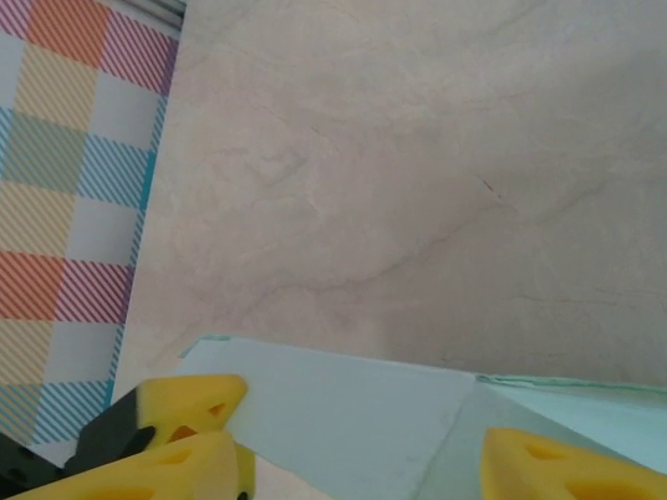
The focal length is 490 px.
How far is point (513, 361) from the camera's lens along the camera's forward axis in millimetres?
283

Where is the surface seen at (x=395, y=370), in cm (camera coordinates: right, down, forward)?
(1.6, 3.2, 12.9)

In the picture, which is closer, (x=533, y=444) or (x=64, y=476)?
(x=533, y=444)

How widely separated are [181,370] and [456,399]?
0.168m

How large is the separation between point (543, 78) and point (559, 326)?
0.493 feet

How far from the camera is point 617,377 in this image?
0.242m

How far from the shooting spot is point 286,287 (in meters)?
0.443

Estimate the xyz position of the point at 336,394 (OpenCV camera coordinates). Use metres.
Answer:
(0.001, 0.041, 0.137)

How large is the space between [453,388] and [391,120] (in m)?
0.303

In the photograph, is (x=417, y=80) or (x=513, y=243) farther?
(x=417, y=80)

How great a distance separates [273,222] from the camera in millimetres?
472

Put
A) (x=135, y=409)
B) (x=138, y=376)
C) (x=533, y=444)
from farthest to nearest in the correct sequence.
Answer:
(x=138, y=376), (x=135, y=409), (x=533, y=444)

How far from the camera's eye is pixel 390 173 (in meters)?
0.375

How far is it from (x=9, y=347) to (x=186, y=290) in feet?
0.881

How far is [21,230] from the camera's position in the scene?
638 millimetres

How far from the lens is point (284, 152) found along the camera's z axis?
476 mm

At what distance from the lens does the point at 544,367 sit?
26.9cm
